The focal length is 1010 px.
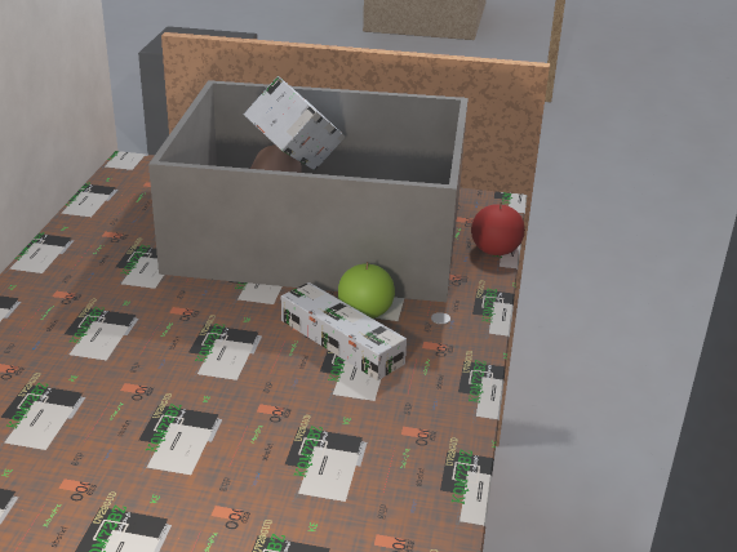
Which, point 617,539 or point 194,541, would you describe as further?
point 617,539

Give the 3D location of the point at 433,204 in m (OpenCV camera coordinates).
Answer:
(0.081, -0.091, 1.290)

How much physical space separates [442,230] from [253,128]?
42.7cm

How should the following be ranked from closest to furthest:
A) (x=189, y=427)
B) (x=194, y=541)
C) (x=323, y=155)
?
(x=194, y=541)
(x=189, y=427)
(x=323, y=155)

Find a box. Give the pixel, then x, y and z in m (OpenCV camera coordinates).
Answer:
(343, 330), at (-0.030, 0.066, 1.232)

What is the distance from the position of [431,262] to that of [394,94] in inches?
12.77

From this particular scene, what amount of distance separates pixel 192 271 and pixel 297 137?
0.234 metres

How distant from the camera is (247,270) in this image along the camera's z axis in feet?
4.524

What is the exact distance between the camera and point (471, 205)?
159.9 centimetres

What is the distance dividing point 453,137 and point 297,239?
346 millimetres

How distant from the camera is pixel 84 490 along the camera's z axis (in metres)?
1.041

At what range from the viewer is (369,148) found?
158.0cm

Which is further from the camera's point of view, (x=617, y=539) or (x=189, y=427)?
(x=617, y=539)

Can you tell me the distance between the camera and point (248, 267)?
4.516ft

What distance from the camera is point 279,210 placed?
4.342ft

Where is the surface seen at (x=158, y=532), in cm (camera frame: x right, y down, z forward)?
(-20.9, 25.5, 99.7)

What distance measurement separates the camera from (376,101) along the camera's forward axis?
5.043ft

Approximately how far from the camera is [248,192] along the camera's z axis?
51.77 inches
